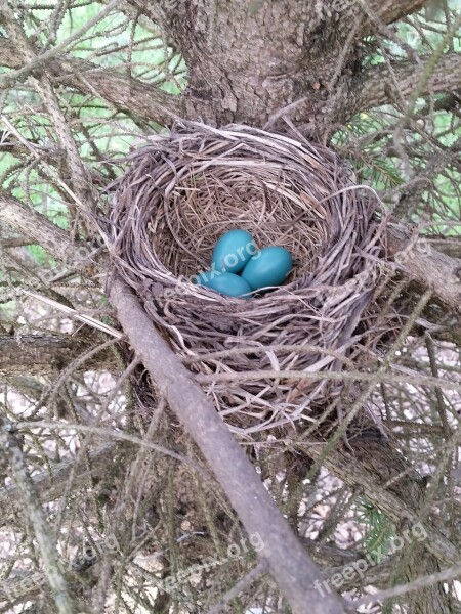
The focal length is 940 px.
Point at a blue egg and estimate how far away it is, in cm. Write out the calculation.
Location: (223, 283)
Edge pixels: (195, 276), (250, 291)
Span in pixels = sqrt((250 - 195)**2 + (291 - 276)**2) = 57 px
Actual span ~ 2.6 cm
Depth = focal length * actual span / span in pixels = 940 * 2.6 / 57 = 42.9 cm
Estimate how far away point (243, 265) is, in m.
0.455
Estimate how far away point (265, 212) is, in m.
0.455
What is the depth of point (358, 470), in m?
0.340
